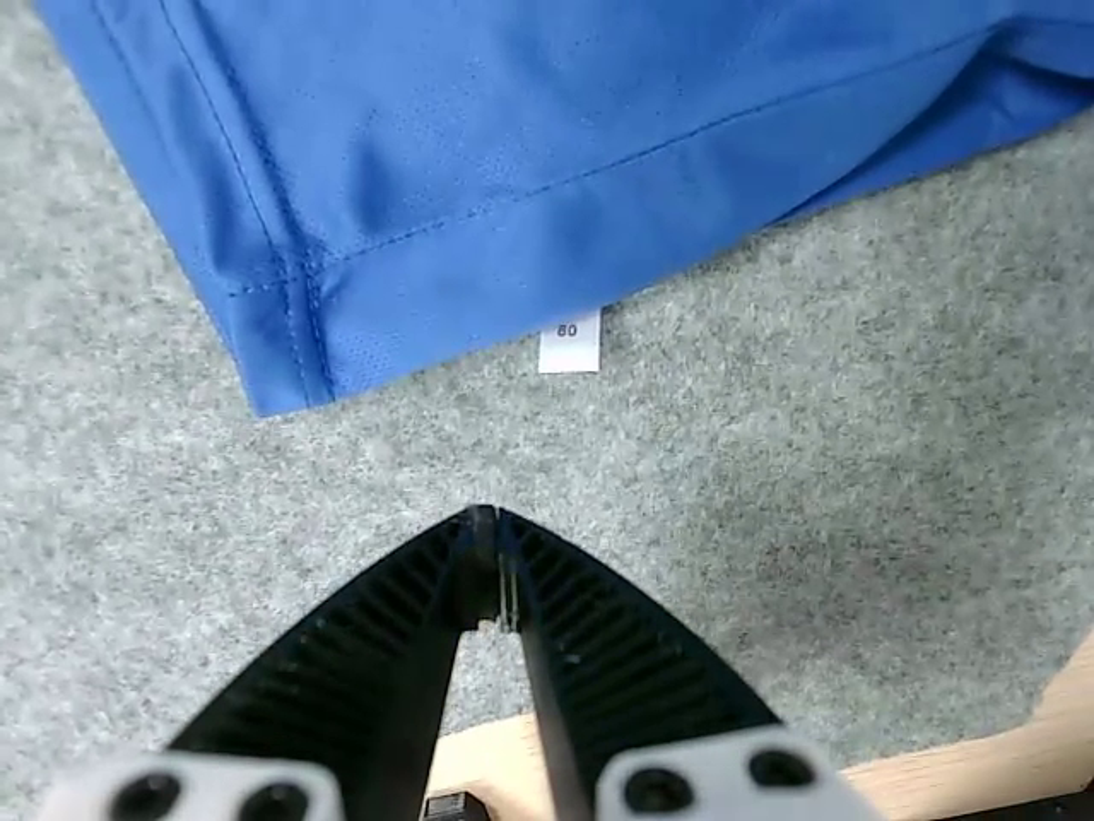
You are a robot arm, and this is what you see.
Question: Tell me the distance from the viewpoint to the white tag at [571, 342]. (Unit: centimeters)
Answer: 18.3

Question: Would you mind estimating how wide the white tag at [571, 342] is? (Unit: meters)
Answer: 0.014

